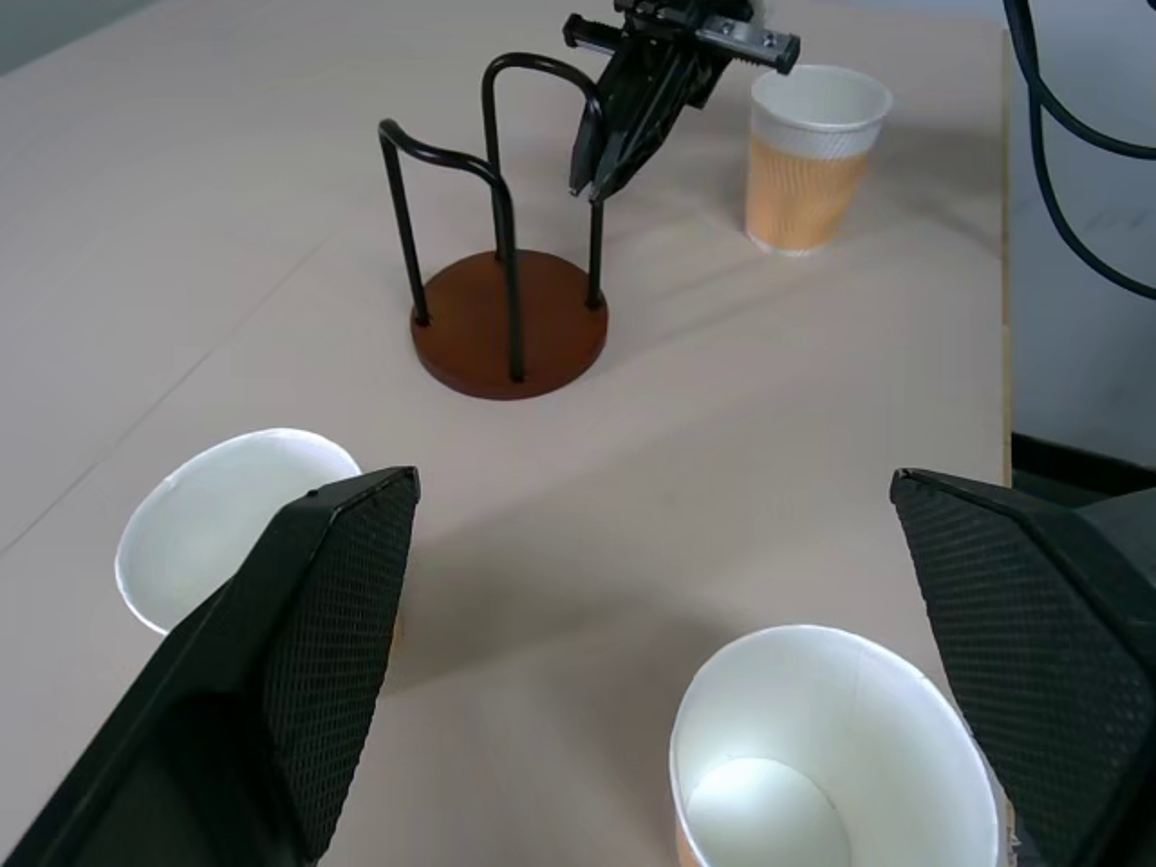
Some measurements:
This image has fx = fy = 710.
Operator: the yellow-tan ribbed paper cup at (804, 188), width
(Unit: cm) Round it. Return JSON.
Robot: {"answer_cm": 6}
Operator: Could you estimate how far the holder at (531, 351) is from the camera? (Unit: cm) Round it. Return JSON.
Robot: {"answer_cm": 36}
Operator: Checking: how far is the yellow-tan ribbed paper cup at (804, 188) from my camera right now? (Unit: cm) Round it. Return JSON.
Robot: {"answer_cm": 38}
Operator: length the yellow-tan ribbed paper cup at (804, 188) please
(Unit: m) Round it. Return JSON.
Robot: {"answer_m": 0.10}
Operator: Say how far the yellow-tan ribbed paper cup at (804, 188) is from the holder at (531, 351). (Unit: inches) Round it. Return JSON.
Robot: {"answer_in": 7}
